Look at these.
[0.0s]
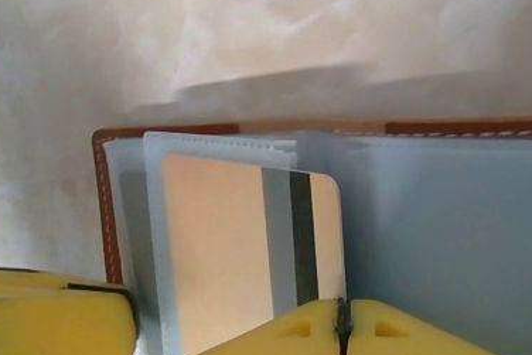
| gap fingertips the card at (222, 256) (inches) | 1.4 |
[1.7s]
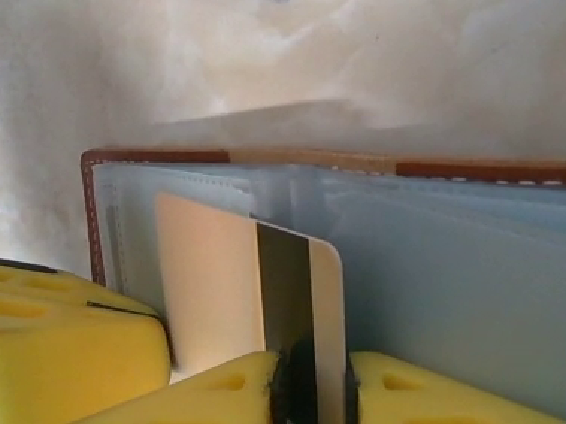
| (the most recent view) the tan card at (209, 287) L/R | left |
